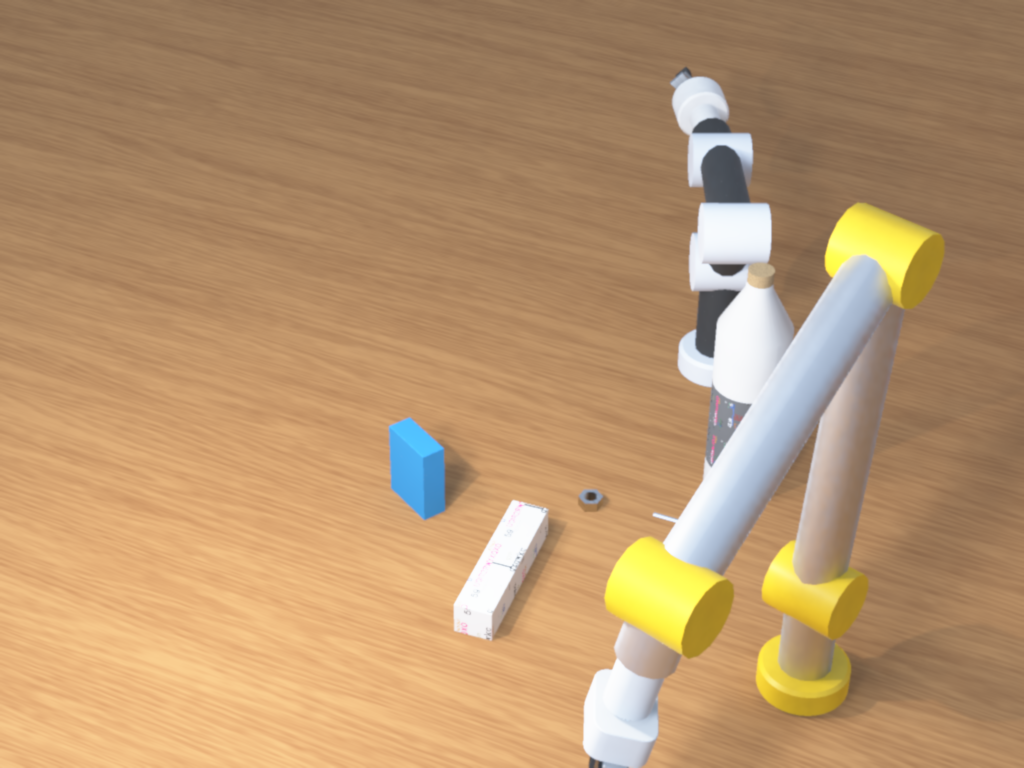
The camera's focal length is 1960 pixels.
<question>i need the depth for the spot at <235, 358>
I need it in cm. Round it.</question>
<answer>258 cm.</answer>
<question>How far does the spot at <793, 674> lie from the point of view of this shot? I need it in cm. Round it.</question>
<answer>208 cm.</answer>
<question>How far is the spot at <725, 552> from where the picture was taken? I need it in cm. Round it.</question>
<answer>167 cm.</answer>
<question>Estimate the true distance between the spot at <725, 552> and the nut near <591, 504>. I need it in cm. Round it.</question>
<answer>67 cm.</answer>
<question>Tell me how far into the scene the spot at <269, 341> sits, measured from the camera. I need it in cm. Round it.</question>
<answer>262 cm.</answer>
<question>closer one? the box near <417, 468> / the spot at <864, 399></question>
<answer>The spot at <864, 399>.</answer>
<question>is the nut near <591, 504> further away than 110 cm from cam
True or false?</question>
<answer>True.</answer>
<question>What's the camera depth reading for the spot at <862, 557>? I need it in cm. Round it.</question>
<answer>228 cm.</answer>
